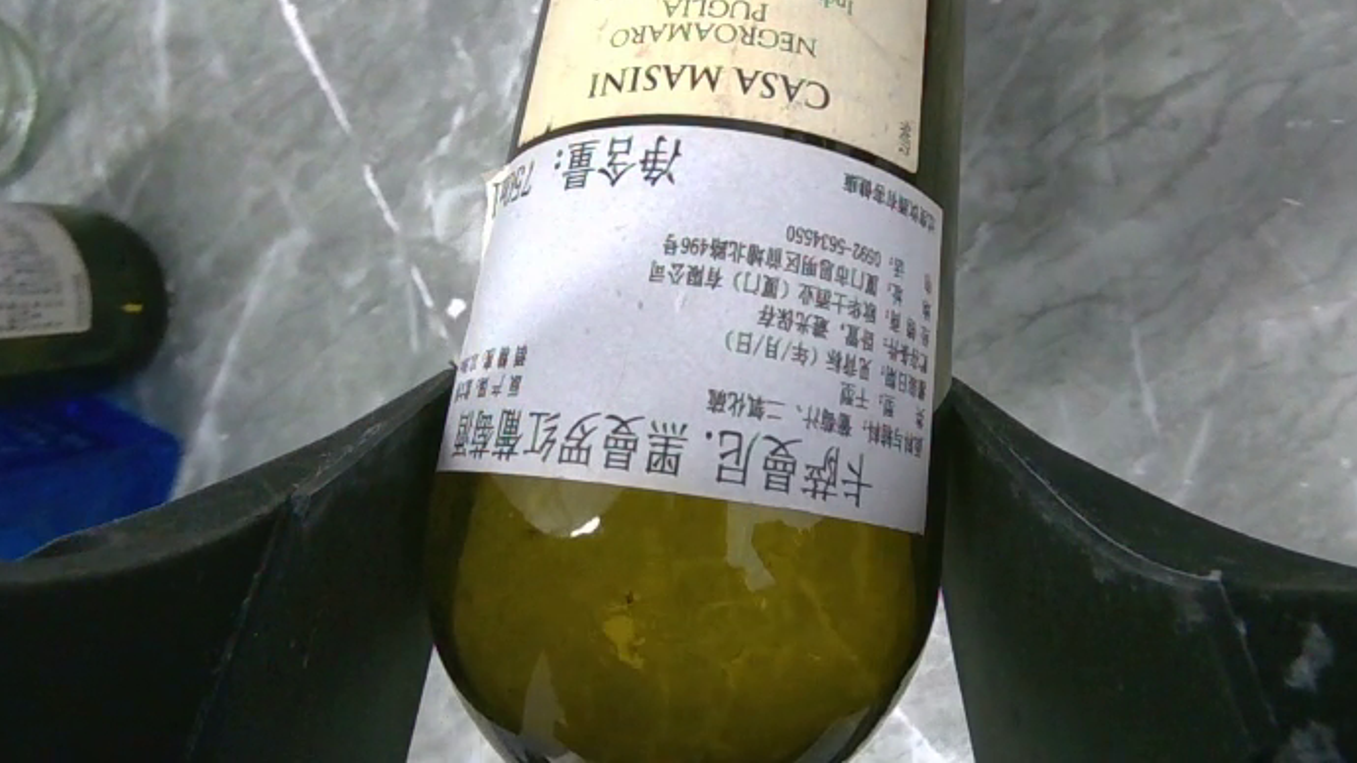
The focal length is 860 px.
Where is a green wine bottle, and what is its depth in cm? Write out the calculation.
Pixel: (24, 286)
Edge pixels: (24, 205), (24, 396)
Apparent size = 396 - 205 = 191 px
Real size ~ 6.5 cm
Depth = focal length * real size / apparent size = 860 * 6.5 / 191 = 29.3 cm
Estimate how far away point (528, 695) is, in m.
0.09
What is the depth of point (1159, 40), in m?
0.24
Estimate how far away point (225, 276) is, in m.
0.32
